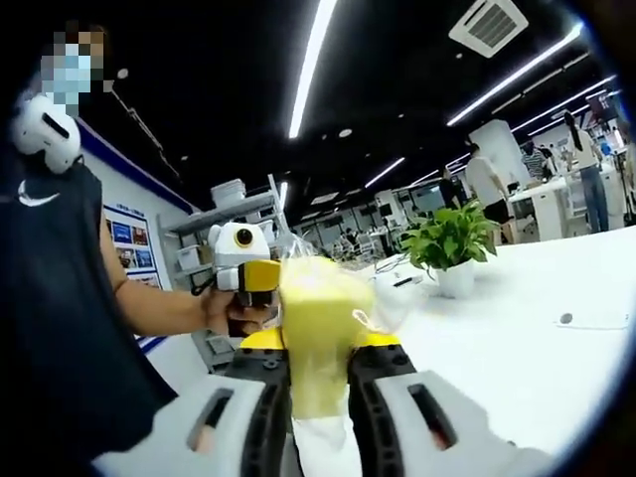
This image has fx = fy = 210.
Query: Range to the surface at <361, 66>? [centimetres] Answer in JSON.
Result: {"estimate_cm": 183}
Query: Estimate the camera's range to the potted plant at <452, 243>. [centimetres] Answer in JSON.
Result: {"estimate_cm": 53}
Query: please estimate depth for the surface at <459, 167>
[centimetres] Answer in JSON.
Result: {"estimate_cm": 479}
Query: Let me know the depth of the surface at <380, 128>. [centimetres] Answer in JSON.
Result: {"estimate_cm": 336}
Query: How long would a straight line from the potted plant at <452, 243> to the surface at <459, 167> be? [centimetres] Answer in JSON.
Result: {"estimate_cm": 591}
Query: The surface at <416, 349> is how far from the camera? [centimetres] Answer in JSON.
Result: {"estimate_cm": 44}
